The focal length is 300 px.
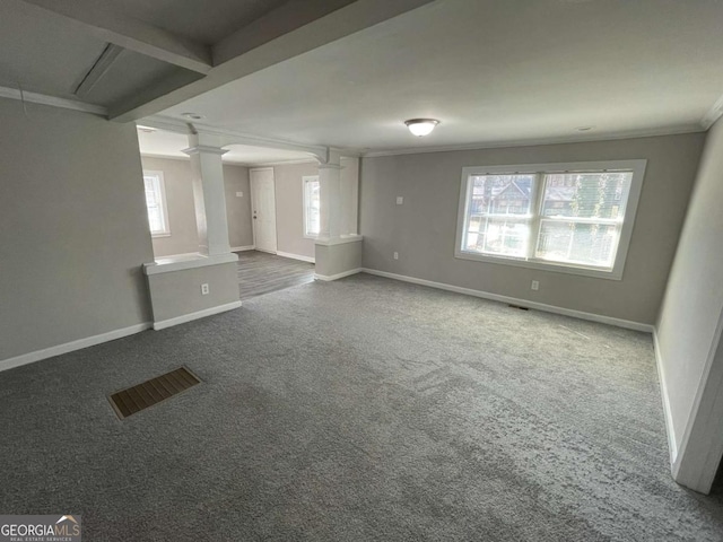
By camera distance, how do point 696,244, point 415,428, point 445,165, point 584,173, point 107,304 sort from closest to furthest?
1. point 415,428
2. point 696,244
3. point 107,304
4. point 584,173
5. point 445,165

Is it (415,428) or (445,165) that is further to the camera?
(445,165)

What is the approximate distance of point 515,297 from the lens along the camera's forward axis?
4.39m

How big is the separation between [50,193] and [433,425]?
143 inches

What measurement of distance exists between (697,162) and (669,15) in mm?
2755

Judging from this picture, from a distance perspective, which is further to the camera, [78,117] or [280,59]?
[78,117]

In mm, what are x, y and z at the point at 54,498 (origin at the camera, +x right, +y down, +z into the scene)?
(-1488, 1104, 1469)

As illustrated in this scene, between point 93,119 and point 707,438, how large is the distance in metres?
4.90

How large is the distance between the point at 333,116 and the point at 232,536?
3.14 metres

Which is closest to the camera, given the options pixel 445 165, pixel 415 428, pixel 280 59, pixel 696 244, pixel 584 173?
pixel 280 59

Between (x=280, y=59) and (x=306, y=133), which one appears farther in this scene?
(x=306, y=133)

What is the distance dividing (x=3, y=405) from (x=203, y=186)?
2.46 metres

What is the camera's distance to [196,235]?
699 cm

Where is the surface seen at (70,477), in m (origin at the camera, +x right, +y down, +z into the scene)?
(-1.52, 1.08, 1.58)

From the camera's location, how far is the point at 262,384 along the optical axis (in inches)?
94.7

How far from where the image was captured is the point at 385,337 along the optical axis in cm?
327

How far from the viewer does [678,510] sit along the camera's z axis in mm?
1484

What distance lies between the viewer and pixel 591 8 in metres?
1.21

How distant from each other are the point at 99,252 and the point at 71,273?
29cm

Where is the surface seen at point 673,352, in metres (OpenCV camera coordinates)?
(2.45, 0.64, 2.37)

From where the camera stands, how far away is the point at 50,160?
2.57 meters

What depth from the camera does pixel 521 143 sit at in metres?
4.01

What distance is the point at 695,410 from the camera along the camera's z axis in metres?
1.57
